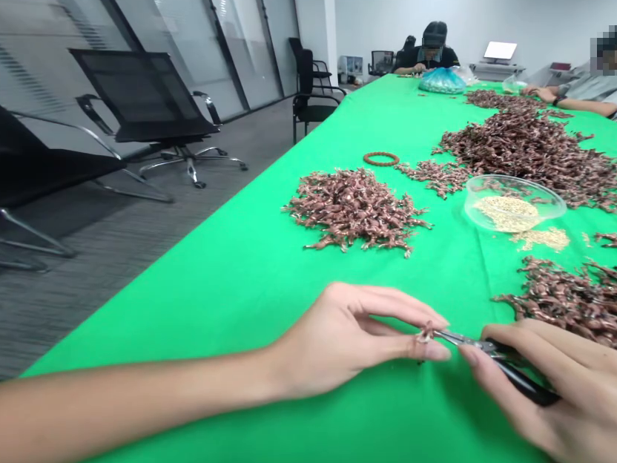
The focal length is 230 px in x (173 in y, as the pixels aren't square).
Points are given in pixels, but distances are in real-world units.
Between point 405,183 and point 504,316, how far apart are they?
32.7 centimetres

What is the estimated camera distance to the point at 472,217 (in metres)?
0.32

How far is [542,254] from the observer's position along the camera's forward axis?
0.25m

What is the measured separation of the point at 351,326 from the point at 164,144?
2.02 metres

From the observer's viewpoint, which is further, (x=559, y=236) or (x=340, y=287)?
(x=559, y=236)

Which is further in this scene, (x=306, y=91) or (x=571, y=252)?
(x=306, y=91)

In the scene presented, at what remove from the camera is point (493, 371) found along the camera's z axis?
130 mm

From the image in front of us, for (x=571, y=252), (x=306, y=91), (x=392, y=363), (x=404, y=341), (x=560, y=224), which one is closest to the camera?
(x=404, y=341)

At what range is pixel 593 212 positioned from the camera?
0.29 m

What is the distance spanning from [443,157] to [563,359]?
1.803 feet

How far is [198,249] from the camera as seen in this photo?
34.6cm

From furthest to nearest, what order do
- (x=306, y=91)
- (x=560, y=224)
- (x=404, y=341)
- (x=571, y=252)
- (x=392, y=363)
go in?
(x=306, y=91) > (x=560, y=224) > (x=571, y=252) > (x=392, y=363) > (x=404, y=341)

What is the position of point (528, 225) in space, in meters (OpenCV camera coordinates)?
(0.322, -0.010, 0.275)

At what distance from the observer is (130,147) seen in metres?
1.64

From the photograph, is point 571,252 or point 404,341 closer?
point 404,341

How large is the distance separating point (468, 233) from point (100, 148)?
1734 millimetres

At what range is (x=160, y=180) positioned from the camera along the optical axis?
1.97 meters

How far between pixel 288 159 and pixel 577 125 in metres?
1.19

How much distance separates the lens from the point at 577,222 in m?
0.28

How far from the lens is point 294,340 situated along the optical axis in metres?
0.17

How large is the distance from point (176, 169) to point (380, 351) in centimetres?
220.3

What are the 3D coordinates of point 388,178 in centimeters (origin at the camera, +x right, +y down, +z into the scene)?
(16.0, -14.2, 44.2)

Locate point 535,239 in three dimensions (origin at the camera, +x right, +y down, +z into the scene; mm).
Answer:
(332, 19, 272)
